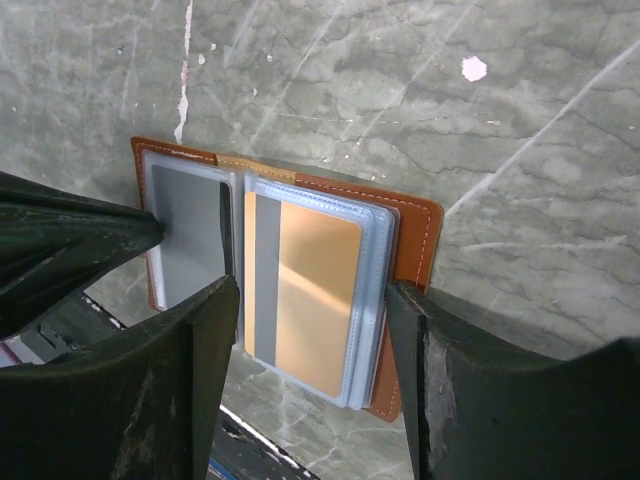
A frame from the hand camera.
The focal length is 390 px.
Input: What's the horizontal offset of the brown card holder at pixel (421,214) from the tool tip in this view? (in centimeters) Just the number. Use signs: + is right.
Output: +3.7
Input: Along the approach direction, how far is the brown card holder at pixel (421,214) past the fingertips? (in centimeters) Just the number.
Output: 1.4
